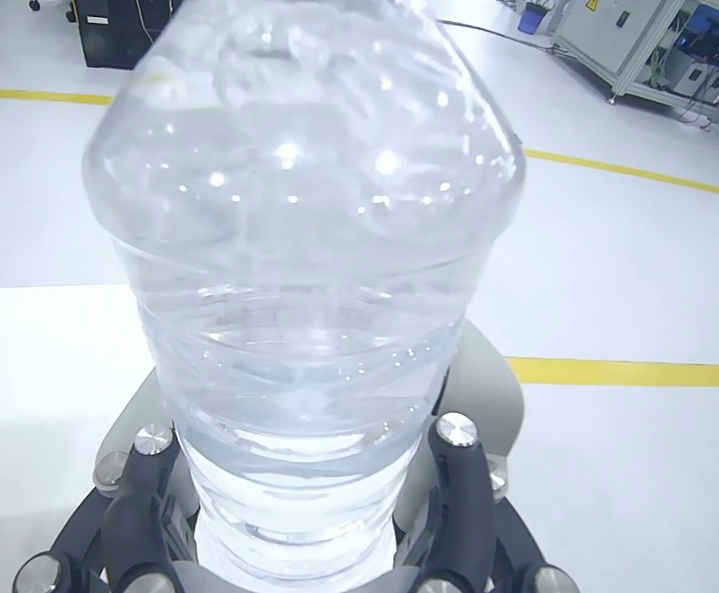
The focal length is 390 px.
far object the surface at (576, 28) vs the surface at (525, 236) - the surface at (576, 28)
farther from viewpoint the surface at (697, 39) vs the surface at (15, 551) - the surface at (697, 39)
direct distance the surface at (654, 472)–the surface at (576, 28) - 3.68m
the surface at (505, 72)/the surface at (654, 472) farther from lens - the surface at (505, 72)
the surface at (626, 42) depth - 3.14m
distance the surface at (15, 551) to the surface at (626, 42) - 4.15m
